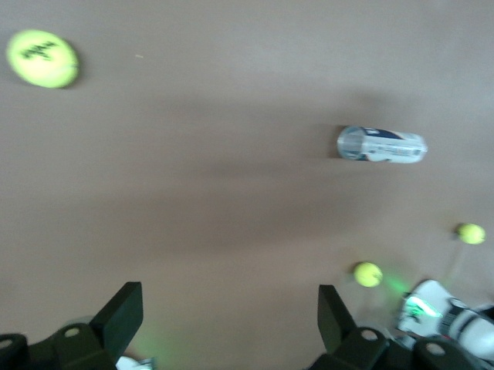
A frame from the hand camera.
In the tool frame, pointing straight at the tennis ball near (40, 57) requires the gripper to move up.
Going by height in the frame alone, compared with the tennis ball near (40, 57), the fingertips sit lower.
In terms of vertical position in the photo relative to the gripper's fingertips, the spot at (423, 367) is further down.
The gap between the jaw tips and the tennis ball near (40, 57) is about 39 centimetres.
